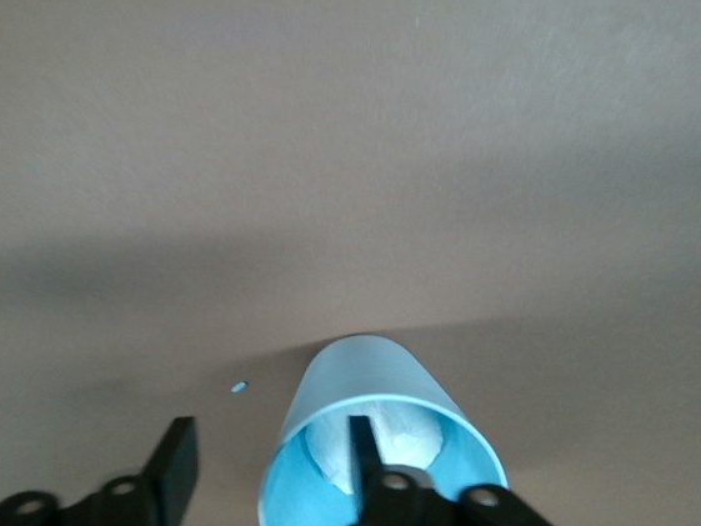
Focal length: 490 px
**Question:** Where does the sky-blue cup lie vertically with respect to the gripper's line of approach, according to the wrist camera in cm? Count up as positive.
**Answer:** -3.6

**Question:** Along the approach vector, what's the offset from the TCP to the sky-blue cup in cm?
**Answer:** 0.9

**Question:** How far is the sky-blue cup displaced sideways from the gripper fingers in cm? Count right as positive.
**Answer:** 1.2

